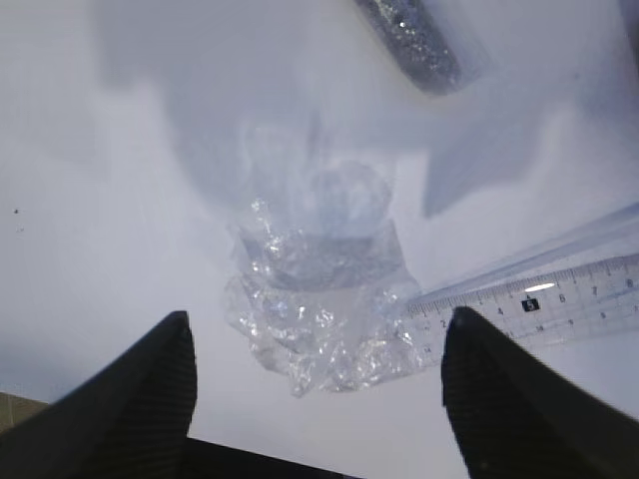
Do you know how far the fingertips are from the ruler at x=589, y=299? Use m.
From the end effector fingertips to the ruler at x=589, y=299 it is 0.100 meters.
